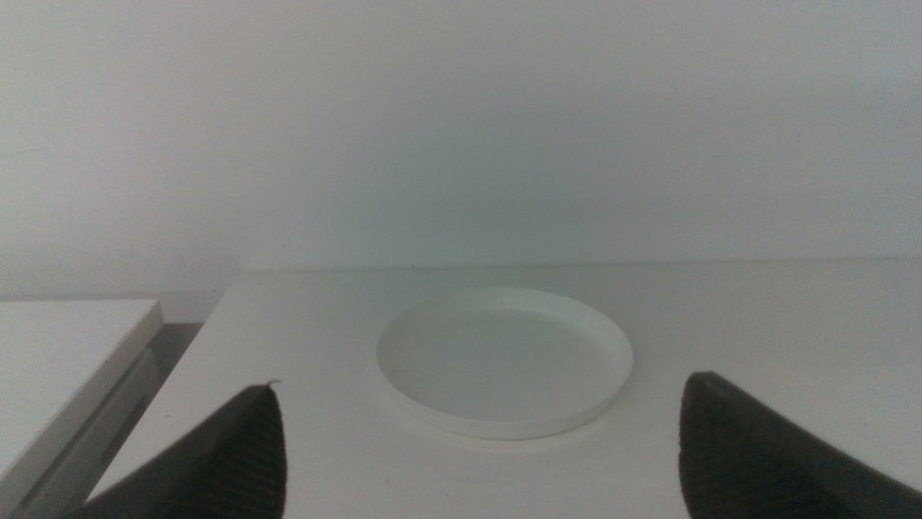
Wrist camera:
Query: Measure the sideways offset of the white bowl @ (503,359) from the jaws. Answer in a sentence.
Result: I'd say 1.1 inches to the right.
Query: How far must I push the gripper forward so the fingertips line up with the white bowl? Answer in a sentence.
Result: That'd be 12.6 inches.
